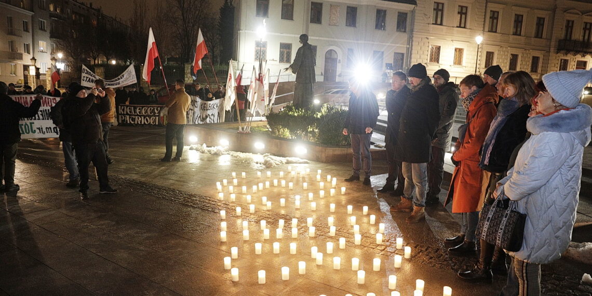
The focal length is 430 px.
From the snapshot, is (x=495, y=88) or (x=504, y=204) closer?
(x=504, y=204)

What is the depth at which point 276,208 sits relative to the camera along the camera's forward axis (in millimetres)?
6738

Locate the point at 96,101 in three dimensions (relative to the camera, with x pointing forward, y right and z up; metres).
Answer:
(8.66, -4.06, 0.96)

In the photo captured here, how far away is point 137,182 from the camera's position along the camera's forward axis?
8.30 m

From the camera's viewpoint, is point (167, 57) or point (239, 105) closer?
point (239, 105)

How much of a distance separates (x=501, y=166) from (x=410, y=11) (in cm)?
3968

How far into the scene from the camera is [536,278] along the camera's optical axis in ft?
10.6

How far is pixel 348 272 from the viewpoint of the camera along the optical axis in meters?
4.41

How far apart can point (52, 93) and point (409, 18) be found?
34064 mm

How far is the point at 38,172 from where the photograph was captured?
895cm

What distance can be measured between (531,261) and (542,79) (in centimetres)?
135

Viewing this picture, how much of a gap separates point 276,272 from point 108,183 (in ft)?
15.5

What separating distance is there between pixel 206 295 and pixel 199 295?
0.07 m

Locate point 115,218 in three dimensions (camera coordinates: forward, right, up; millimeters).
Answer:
(6094, -2592, -1015)

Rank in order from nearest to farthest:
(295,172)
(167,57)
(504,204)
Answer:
(504,204) → (295,172) → (167,57)

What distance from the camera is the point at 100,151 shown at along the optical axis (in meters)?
7.27

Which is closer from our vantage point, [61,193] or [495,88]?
[495,88]

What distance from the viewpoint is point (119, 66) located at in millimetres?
38000

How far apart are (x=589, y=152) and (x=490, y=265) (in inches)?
369

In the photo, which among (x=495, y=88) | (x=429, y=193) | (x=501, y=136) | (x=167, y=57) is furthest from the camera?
(x=167, y=57)

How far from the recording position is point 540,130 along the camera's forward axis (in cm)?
300

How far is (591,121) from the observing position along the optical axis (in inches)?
116

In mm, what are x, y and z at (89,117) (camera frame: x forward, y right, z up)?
(6980, -3395, 507)
